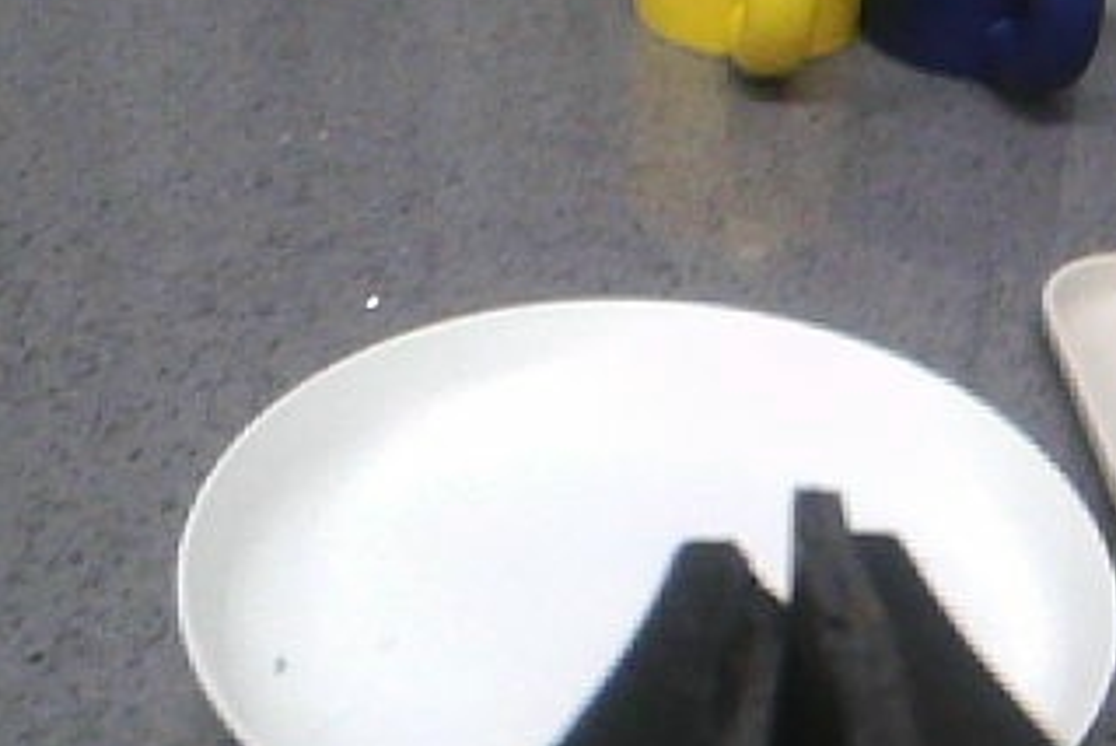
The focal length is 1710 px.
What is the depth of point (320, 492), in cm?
36.7
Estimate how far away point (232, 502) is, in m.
0.345
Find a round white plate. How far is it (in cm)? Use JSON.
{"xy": [421, 555], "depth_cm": 35.9}
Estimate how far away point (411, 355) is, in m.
0.397
